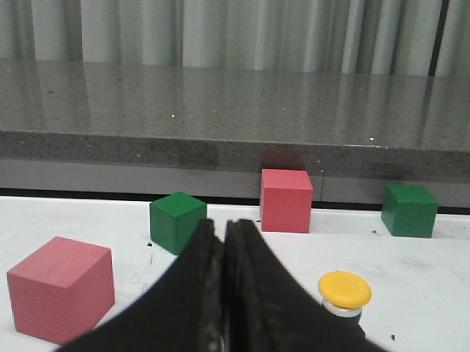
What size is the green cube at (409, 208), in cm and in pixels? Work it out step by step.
True size ≈ 6.4 cm
Endpoints: (408, 235), (411, 185)
Size in pixels = √((411 - 408)² + (235 - 185)²) = 50 px
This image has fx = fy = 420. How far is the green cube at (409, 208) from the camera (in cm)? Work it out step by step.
Distance from the camera = focal length × true size / size in pixels = 420 × 6.4 / 50 = 53.8 cm
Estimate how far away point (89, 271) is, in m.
0.350
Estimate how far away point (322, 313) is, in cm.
7.3
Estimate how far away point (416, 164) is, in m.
0.564
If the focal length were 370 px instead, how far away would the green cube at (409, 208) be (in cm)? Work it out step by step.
Distance from the camera = focal length × true size / size in pixels = 370 × 6.4 / 50 = 47.4 cm
